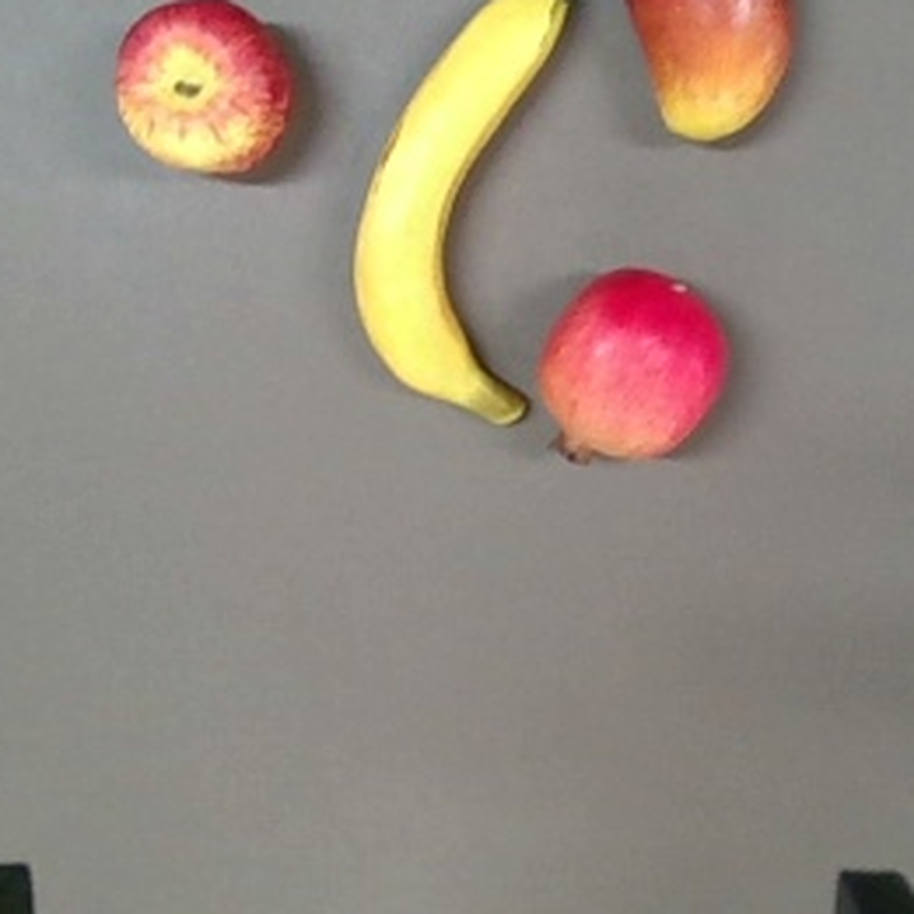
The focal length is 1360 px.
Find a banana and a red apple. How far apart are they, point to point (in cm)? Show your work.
Banana: pixel (502, 47), depth: about 56.4 cm
Red apple: pixel (201, 61), depth: about 54.7 cm
Offset in the image plane: about 12.2 cm
Depth offset = 56.4 - 54.7 = 1.7 cm
Distance = sqrt(offset in the image plane^2 + depth offset^2) = sqrt(12.2^2 + 1.7^2) = 12.3 cm
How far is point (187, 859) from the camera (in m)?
0.668
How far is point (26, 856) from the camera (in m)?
0.675
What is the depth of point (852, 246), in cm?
59.9
